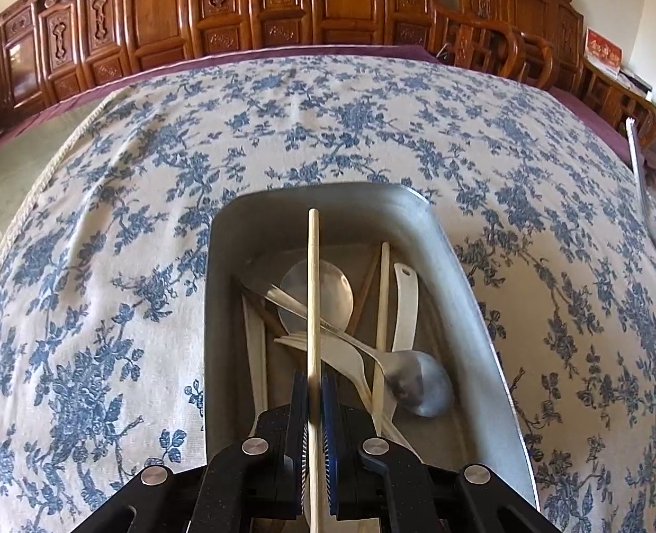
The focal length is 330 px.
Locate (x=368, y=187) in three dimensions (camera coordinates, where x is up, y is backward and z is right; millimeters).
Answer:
(47, -187, 24)

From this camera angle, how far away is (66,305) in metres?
0.187

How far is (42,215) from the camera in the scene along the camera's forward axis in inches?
9.99

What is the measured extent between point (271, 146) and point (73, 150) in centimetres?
31.1

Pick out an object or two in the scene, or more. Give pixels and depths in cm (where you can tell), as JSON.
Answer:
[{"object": "blue-flowered tablecloth", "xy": [104, 260], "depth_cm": 21.5}, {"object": "pale wooden chopstick", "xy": [313, 281]}, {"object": "grey metal tray", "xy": [453, 305], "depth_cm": 15.8}]

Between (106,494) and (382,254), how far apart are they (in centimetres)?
22.7

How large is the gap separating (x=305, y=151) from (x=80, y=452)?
0.306 metres

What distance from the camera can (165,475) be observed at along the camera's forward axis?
0.059 meters

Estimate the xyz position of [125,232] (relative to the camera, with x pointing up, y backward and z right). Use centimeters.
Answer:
(3.3, -23.4, -16.8)

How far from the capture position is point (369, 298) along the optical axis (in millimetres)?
192

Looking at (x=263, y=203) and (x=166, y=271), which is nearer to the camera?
(x=263, y=203)

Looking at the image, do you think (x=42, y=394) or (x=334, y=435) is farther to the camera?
(x=42, y=394)

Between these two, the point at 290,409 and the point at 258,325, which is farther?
the point at 258,325

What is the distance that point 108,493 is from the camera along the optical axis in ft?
0.374

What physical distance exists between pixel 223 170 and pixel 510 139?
1.162 ft

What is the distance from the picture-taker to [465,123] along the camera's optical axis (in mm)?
373

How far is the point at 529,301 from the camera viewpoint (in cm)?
20.4

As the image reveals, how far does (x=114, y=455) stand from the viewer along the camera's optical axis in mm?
129
